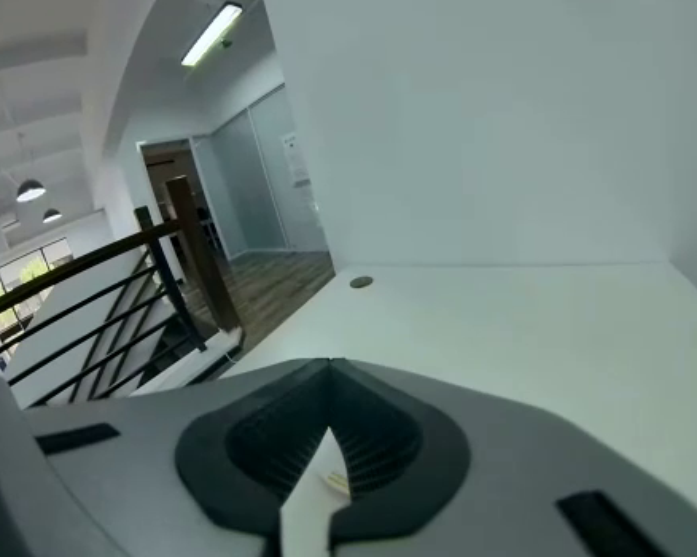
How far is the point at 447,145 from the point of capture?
0.449 meters

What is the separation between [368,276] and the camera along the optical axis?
653 mm

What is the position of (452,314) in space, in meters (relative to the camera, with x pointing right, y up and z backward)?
(0.192, -0.069, -0.432)

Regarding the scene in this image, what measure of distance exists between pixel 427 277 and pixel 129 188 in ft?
15.809

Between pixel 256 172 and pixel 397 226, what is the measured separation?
4.041m

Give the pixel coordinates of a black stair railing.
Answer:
(94, 299)

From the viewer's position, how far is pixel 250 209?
435.6 cm

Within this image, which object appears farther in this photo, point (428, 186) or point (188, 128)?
point (188, 128)

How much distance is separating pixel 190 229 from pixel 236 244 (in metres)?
3.473

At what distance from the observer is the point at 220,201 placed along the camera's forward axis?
4435 millimetres

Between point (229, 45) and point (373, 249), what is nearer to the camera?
point (373, 249)

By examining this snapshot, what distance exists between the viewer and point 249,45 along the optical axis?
2406 millimetres

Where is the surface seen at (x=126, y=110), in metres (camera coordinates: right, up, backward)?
(-3.689, 2.658, -2.415)

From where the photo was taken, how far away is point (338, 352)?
1.386ft

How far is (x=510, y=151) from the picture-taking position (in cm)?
39.4

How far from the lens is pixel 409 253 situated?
0.636m

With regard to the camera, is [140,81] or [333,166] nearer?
[333,166]

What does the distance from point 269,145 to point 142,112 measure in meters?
2.454
